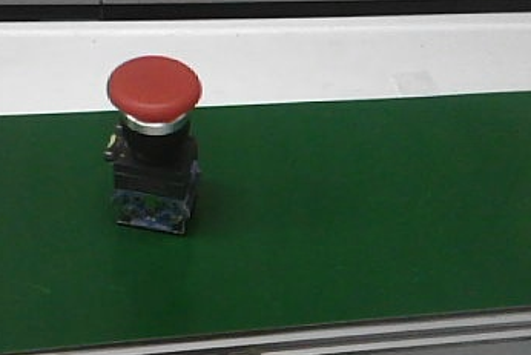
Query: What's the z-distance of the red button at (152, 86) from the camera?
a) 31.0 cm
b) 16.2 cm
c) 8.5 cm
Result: a)
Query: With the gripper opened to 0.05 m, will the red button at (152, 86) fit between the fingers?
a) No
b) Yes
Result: b)
